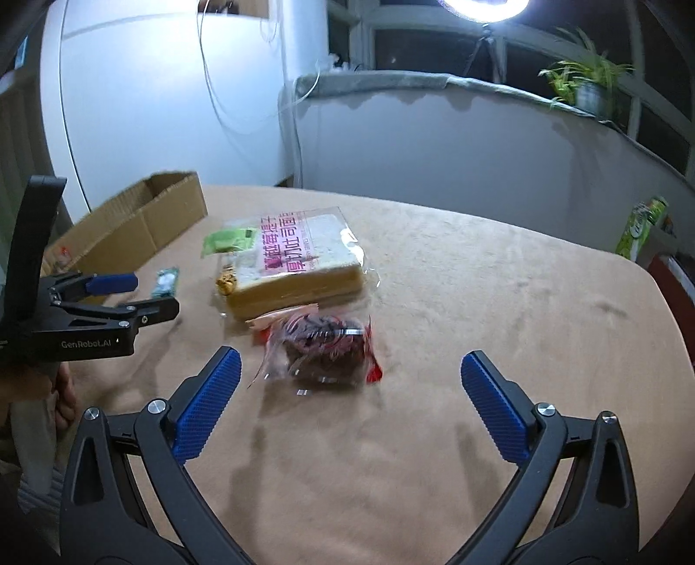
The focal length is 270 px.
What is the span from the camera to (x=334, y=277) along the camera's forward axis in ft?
0.638

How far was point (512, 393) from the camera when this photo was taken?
7.0 centimetres

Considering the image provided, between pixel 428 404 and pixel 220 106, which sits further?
pixel 220 106

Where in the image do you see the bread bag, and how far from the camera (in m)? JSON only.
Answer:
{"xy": [296, 270], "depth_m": 0.187}

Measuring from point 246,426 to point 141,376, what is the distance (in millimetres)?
97

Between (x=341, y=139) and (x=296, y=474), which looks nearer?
(x=296, y=474)

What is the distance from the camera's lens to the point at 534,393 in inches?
5.08

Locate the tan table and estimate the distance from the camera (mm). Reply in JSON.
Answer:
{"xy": [500, 304], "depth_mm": 192}

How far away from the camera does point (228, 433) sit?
0.121 m

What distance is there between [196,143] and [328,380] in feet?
1.799

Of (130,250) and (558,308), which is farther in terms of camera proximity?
(130,250)

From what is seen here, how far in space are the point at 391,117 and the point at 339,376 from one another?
67.5 centimetres

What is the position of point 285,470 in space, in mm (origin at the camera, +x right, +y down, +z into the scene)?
(-33, 100, 107)

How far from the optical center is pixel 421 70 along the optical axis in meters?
1.055

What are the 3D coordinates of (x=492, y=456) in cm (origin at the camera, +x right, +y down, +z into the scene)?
(7.7, 9.8, 10.4)

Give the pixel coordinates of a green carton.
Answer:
[639, 228]

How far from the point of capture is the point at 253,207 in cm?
33.9

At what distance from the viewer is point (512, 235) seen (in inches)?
10.52

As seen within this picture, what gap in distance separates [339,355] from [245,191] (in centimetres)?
33.9

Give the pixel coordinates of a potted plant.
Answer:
(587, 87)

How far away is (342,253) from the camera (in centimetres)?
20.0
